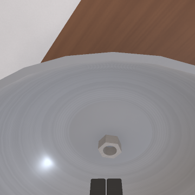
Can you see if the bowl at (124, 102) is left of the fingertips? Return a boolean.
False
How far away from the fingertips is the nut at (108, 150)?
43 millimetres.
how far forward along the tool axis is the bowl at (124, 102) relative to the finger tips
46 millimetres.
